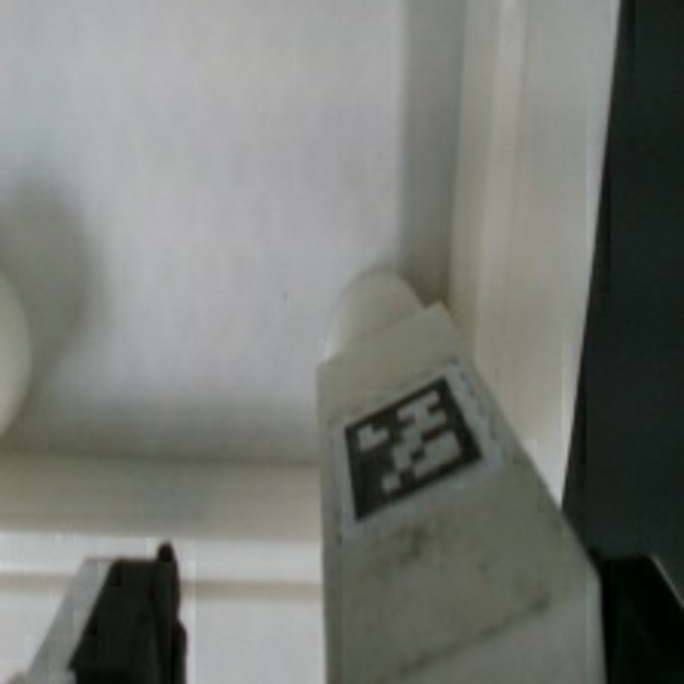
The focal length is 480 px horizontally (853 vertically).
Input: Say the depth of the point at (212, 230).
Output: Roughly 13.2 cm
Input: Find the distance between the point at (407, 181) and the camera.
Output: Roughly 13.4 cm
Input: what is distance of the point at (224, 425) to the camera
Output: Roughly 14.1 cm
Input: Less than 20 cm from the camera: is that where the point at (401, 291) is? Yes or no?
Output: Yes
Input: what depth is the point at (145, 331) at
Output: Roughly 13.5 cm
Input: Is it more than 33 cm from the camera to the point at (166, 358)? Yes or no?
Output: No
